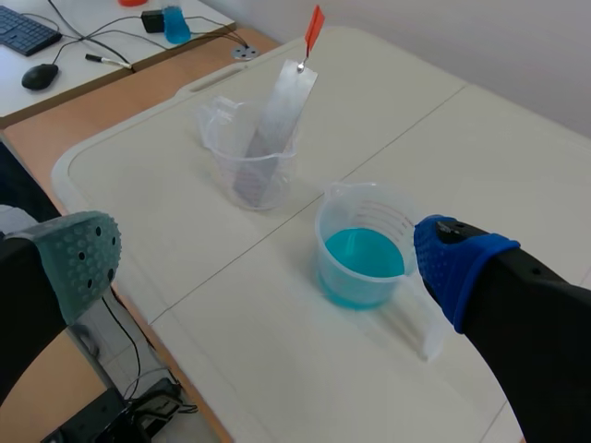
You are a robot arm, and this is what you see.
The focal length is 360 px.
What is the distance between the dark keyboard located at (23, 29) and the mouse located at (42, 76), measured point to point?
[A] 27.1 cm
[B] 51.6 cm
[A] 27.1 cm
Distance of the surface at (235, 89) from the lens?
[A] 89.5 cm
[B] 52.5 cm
[B] 52.5 cm
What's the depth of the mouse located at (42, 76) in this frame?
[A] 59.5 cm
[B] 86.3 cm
[B] 86.3 cm
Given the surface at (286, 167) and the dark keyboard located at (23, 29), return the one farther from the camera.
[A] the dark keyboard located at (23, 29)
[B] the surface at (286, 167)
[A] the dark keyboard located at (23, 29)
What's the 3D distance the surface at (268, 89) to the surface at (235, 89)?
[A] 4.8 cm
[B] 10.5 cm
[A] 4.8 cm
